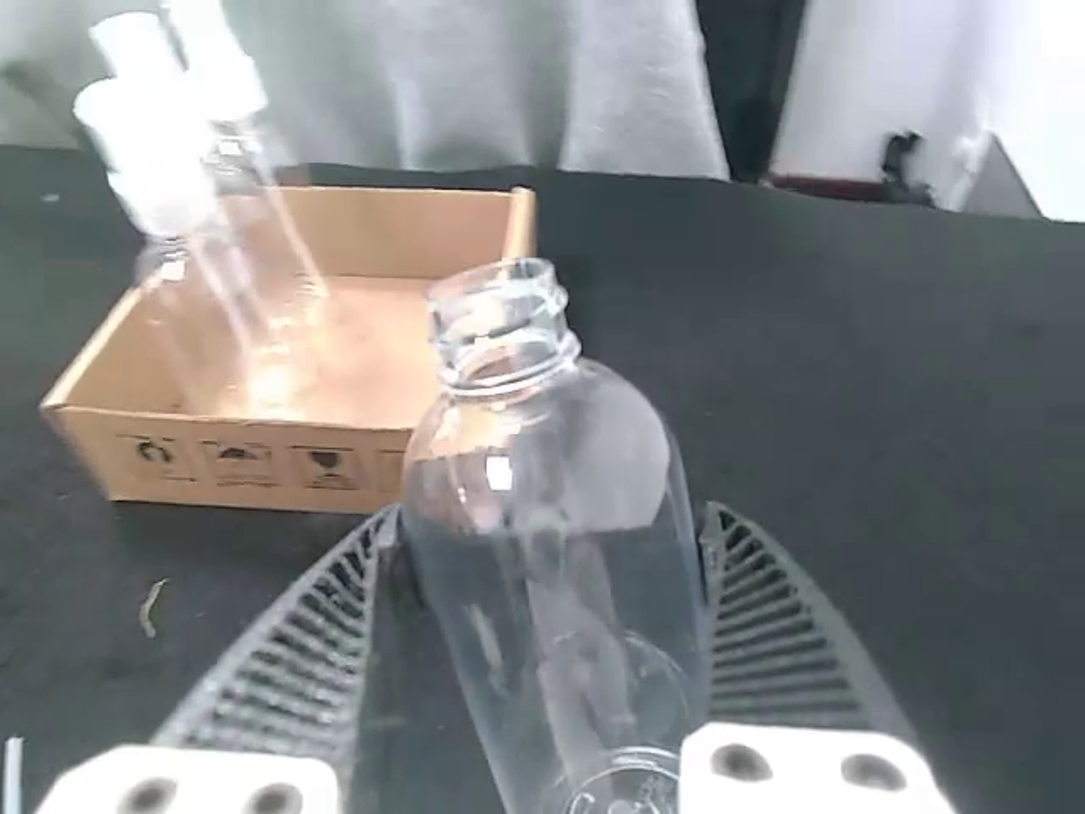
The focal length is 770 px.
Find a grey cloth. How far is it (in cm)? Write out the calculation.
Pixel: (378, 83)
Edges: (268, 89), (707, 89)
Apparent size = 707 − 268 = 439 px
Actual size ≈ 23.7 cm
Distance = focal length × actual size / apparent size = 770 × 23.7 / 439 = 41.6 cm
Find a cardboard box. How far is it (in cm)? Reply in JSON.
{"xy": [378, 241], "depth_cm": 36.2}
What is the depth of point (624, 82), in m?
0.375
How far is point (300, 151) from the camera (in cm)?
45.8
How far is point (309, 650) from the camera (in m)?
0.099
